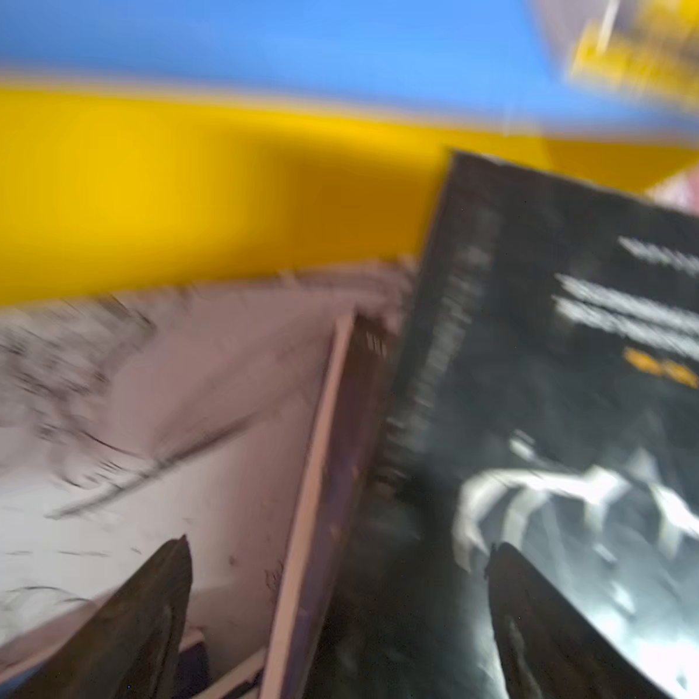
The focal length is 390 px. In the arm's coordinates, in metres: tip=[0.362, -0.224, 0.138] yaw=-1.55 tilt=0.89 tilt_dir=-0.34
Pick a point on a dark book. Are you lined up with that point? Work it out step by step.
Dark book: at (652, 406)
Going straight down, the gripper lands at: (233, 530)
Offset right in the picture ~ 0.080 m
Offset up in the picture ~ 0.037 m
Picture right, in the arm's axes = (cos(yaw), sin(yaw)) = (cos(-1.55), sin(-1.55)) = (0.021, -1.000)
Picture up, in the arm's axes = (-sin(yaw), cos(yaw)) = (1.000, 0.021)
Move = offset right * picture right + offset up * picture up = 0.080 * (0.021, -1.000) + 0.037 * (1.000, 0.021) = (0.039, -0.079) m
New position = tip + move = (0.362, -0.224) + (0.039, -0.079) = (0.401, -0.303) m
Length of the move = sqrt(0.039**2 + (-0.079)**2) = 0.088 m
Lined up (within 0.02 m)? 0.088 >= 0.02, so no
